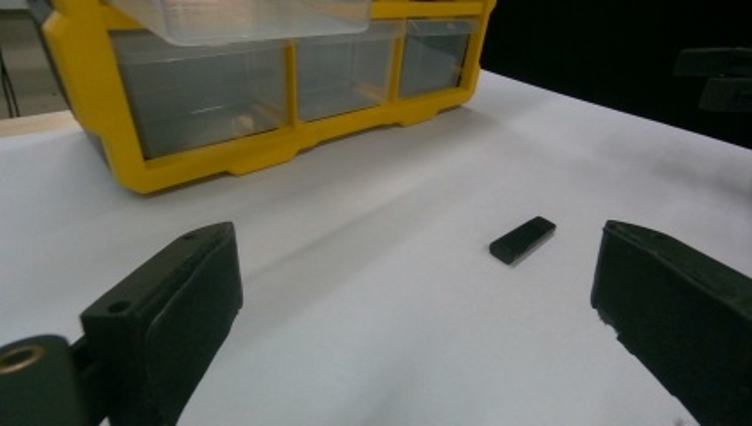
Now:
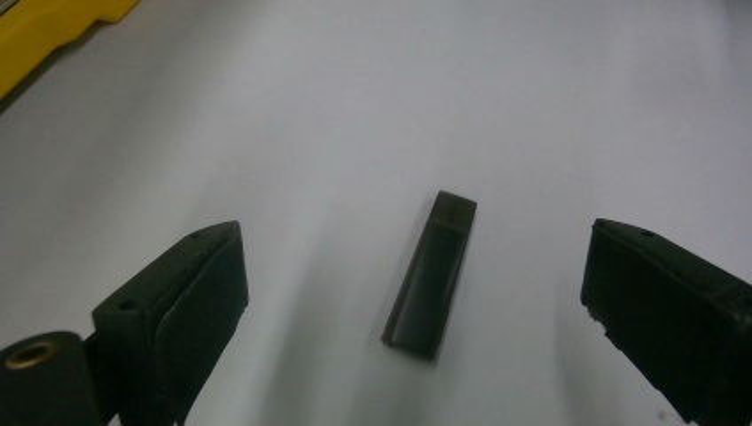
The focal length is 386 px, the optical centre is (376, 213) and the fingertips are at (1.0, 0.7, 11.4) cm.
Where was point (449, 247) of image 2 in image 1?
[535, 231]
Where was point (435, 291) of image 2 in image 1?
[521, 240]
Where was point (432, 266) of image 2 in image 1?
[523, 234]
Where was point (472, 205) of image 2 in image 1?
[553, 225]
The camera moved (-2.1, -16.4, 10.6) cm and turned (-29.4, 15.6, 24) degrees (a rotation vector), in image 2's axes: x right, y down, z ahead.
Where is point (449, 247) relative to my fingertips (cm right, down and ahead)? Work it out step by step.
Match in image 1: (535, 231)
Lens distortion: small
Without the rotation = (535, 231) rotated by (29.4, -15.6, -24) degrees = (386, -23)
Disparity in y = -23 - 247 = -270 px
Pixels from centre = -23 - 213 = -236 px
Depth = (focal length * move down - pixels from centre * move ahead) / disparity = (386 * (-16.4) - (-236) * 10.6) / (-270) = (-6330.4 - (-2501.6)) / (-270) = -3828.8 / (-270) = 14.2 cm
Right of the camera = (x - centre x) * depth / focal length = (449 - 376) * 14.2 / 386 = 2.7 cm
Down from the camera = (y - centre y) * depth / focal length = (247 - 213) * 14.2 / 386 = 1.3 cm
Offset = (right, down, depth) - fingertips = (2.7, 1.3, 14.2) - (1.0, 0.7, 11.4) = (1.7, 0.6, 2.8) cm
If I closed now, would that point be between the fingertips? no
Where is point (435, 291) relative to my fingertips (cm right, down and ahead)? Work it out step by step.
Match in image 1: (521, 240)
Lens distortion: small
Without the rotation = (521, 240) rotated by (29.4, -15.6, -24) degrees = (376, -7)
Disparity in y = -7 - 291 = -298 px
Pixels from centre = -7 - 213 = -220 px
Depth = (focal length * move down - pixels from centre * move ahead) / disparity = (386 * (-16.4) - (-220) * 10.6) / (-298) = (-6330.4 - (-2332)) / (-298) = -3998.4 / (-298) = 13.4 cm
Right of the camera = (x - centre x) * depth / focal length = (435 - 376) * 13.4 / 386 = 2.0 cm
Down from the camera = (y - centre y) * depth / focal length = (291 - 213) * 13.4 / 386 = 2.7 cm
Offset = (right, down, depth) - fingertips = (2.0, 2.7, 13.4) - (1.0, 0.7, 11.4) = (1.0, 2.0, 2.0) cm
If I closed now, would that point be between the fingertips? no
